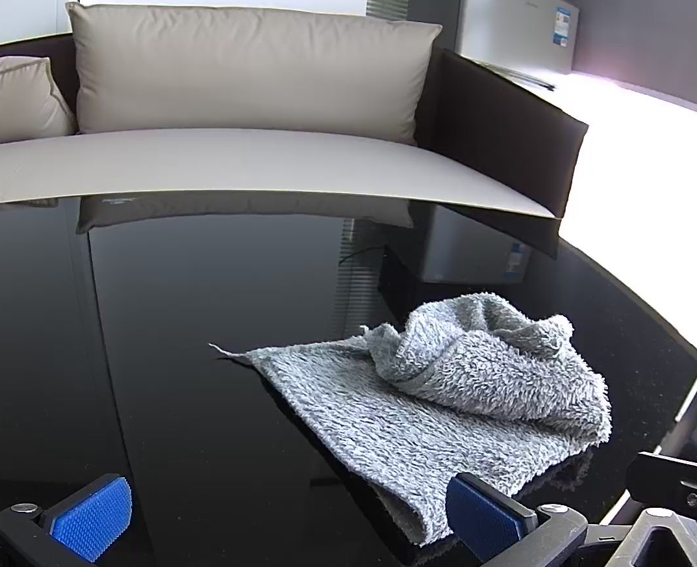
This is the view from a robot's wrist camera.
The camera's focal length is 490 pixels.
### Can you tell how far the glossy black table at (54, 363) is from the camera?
247 millimetres

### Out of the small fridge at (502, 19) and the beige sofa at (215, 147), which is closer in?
The beige sofa

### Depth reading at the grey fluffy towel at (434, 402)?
250 millimetres

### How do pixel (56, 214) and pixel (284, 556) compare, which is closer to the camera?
Pixel (284, 556)

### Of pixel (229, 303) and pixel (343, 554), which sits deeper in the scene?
Pixel (229, 303)

